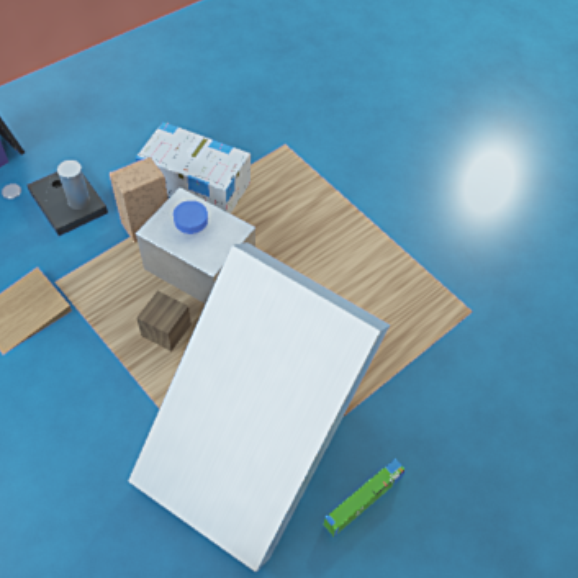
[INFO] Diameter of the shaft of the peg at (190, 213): 3.1 centimetres
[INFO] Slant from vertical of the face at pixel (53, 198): 90 deg
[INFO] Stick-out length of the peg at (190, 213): 1.0 centimetres
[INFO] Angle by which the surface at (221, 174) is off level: 1 deg
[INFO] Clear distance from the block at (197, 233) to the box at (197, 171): 2.4 centimetres
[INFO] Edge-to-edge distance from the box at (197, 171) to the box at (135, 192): 1.6 centimetres
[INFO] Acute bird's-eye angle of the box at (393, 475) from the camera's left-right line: 39 deg
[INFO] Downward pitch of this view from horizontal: 57 deg
